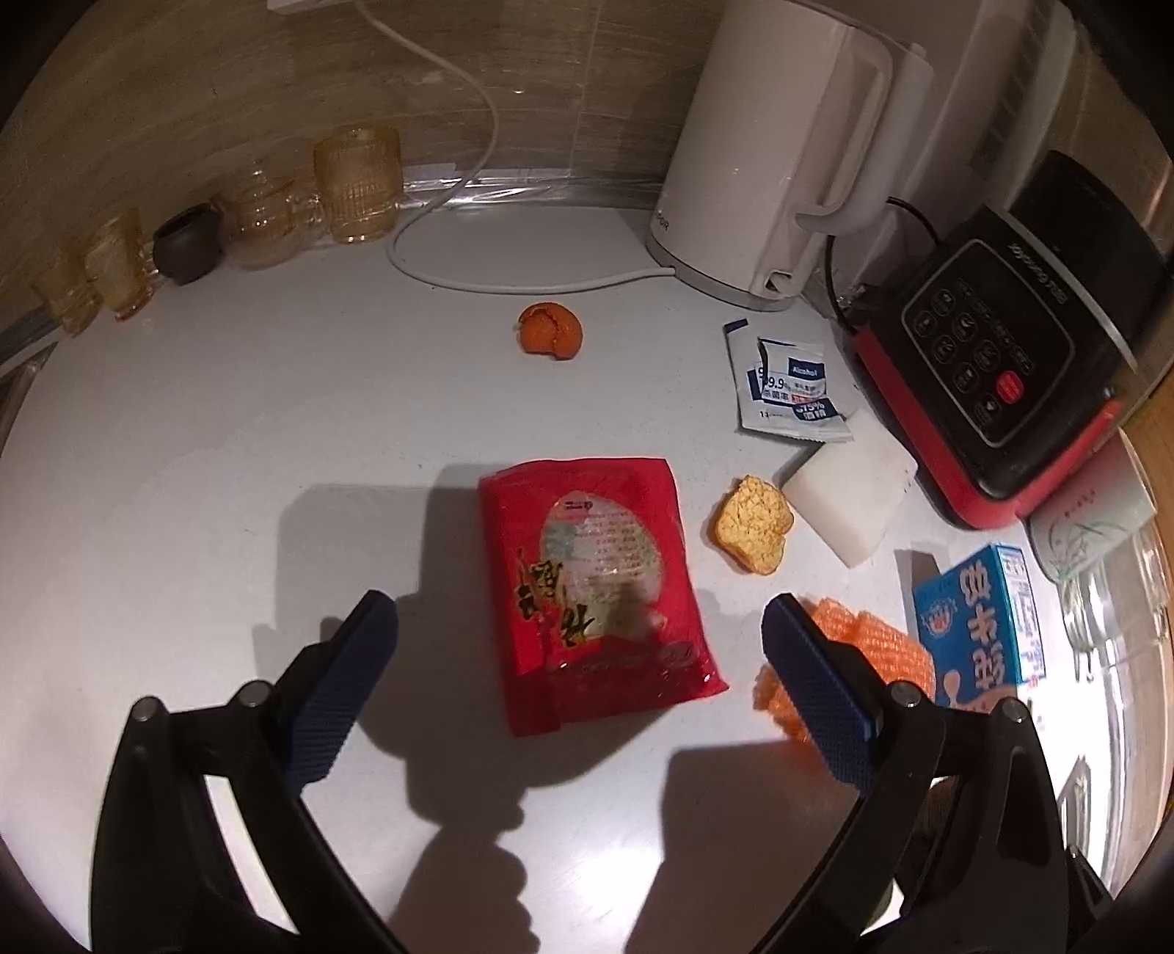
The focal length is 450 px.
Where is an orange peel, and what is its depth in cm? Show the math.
Location: (551, 335)
Edge pixels: (545, 355), (556, 303)
Apparent span = √((556 − 545)² + (355 − 303)²) = 53 px
True span ≈ 3.1 cm
Depth = focal length × true span / apparent span = 450 × 3.1 / 53 = 26.3 cm
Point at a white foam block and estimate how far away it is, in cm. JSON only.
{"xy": [852, 500], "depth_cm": 21.0}
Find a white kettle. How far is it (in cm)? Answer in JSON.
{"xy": [778, 147], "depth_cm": 21.8}
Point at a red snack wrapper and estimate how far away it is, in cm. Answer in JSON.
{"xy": [588, 529], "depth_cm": 19.2}
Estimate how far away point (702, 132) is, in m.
0.249
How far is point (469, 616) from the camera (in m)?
0.170
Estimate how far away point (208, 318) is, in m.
0.242
